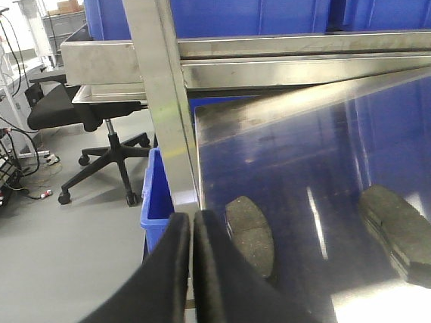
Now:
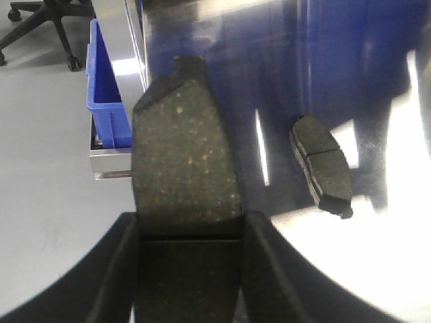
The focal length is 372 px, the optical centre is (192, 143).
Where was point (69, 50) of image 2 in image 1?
[129, 187]
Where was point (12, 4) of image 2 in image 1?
[83, 150]
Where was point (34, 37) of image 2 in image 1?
[99, 177]
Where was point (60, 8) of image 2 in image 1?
[124, 151]
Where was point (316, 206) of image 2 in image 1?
[403, 279]
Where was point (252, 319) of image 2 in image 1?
on the gripper
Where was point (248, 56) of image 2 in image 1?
[300, 142]
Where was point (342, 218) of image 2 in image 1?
out of view
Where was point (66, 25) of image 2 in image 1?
[128, 165]
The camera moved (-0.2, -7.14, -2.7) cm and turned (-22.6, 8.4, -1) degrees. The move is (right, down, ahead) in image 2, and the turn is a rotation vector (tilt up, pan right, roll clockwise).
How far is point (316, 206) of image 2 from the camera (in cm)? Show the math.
Same point in image 1: (403, 279)
Lens distortion: small
With the camera's turn undone = (403, 279) rotated by (22.6, -8.4, 1) degrees = (325, 126)
Disparity in y = 126 − 206 = -80 px
Pixels from centre = 126 − 143 = -17 px
Depth = (focal length × move down − pixels from centre × move ahead) ÷ disparity = (372 × (-7.14) − (-17) × (-2.7)) ÷ (-80) = (-2656.08 − 45.9) ÷ (-80) = -2701.98 ÷ (-80) = 33.8 cm
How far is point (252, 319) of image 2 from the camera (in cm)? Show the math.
Same point in image 1: it moves with the camera, so can't triangulate
Depth ≈ 10.7 cm
